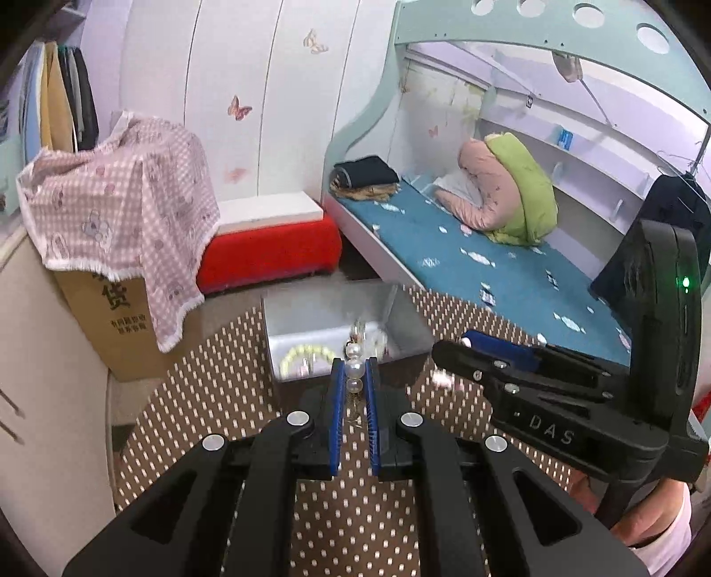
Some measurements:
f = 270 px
depth offset the spot at pixel column 561, row 183 relative to the spot at pixel column 232, row 438: 1027 millimeters
point-to-point distance the spot at pixel column 232, row 438–the spot at pixel column 277, row 165: 1448 millimeters
spatial distance the spot at pixel column 561, row 183 to the spot at pixel column 345, row 157: 1343 millimeters
the spot at pixel column 277, row 165 range from camera: 1332 millimeters
